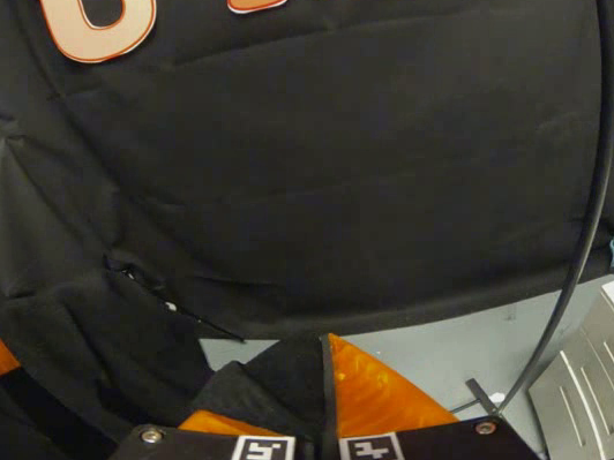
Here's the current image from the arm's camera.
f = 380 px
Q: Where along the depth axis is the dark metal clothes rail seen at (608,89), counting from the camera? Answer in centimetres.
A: 24.7
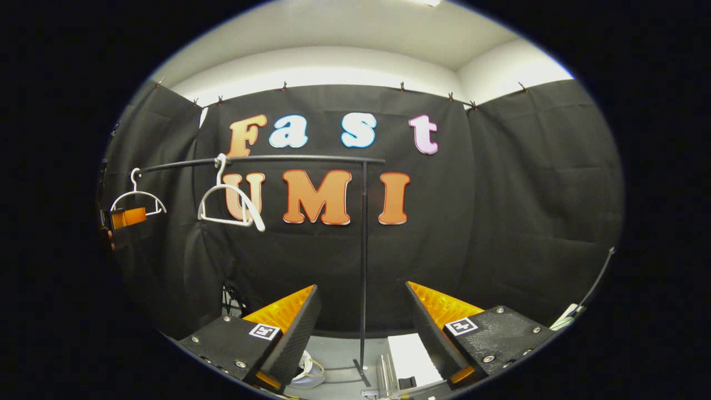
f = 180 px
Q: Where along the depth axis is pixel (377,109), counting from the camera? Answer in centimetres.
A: 97.8
